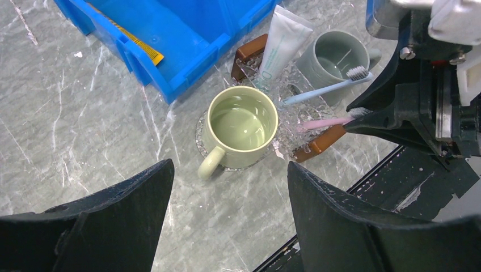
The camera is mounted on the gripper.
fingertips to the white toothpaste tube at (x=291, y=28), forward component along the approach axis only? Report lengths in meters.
Around 0.19 meters to go.
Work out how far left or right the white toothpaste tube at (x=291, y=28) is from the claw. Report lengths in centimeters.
Probably 6 centimeters right.
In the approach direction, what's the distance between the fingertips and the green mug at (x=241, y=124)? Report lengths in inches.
Something like 7 inches.
